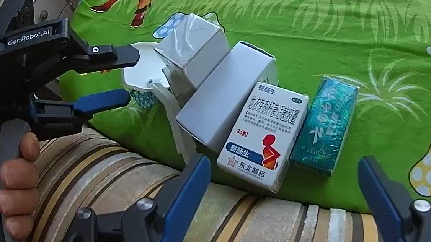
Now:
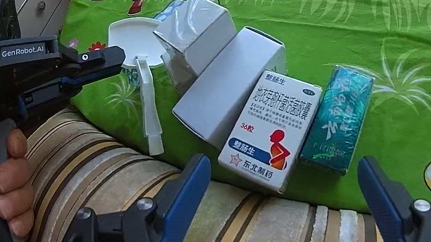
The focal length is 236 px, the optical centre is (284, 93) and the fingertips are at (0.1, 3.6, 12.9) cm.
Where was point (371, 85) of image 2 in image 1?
[356, 94]
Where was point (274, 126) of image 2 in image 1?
[266, 131]
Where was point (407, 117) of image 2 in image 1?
[392, 122]
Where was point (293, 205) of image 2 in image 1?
[286, 204]
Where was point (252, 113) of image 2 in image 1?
[247, 120]
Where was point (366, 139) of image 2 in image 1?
[353, 143]
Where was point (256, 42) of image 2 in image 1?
[248, 56]
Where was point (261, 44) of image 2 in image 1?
[253, 58]
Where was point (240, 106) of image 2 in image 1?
[235, 114]
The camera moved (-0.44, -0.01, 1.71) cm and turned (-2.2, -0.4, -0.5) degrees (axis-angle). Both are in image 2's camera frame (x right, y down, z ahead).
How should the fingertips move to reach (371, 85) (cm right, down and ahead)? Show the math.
Same point in image 1: (356, 94)
Lens distortion: too large to triangulate
Depth by eye ≈ 15.5 cm
Right of the camera ≈ 6.0 cm
Down from the camera ≈ -0.5 cm
Offset = (right, down, depth) − fingertips = (6.0, -0.5, 15.5) − (0.1, 3.6, 12.9) = (5.9, -4.1, 2.6) cm
Is that point where the fingertips would close? no
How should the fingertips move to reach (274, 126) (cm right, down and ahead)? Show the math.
Same point in image 1: (266, 131)
Lens distortion: small
Without the rotation = (266, 131) rotated by (2.2, 0.4, 0.5) degrees = (267, 122)
Shift in x = 267 − 274 = -7 px, too small to triangulate
Depth by eye ≈ 13.7 cm
Right of the camera = (x − centre x) × depth / focal length = (274 − 284) × 13.7 / 236 = -0.6 cm
Down from the camera = (y − centre y) × depth / focal length = (126 − 93) × 13.7 / 236 = 1.9 cm
Offset = (right, down, depth) − fingertips = (-0.6, 1.9, 13.7) − (0.1, 3.6, 12.9) = (-0.7, -1.7, 0.8) cm
Is that point where the fingertips would close? maybe
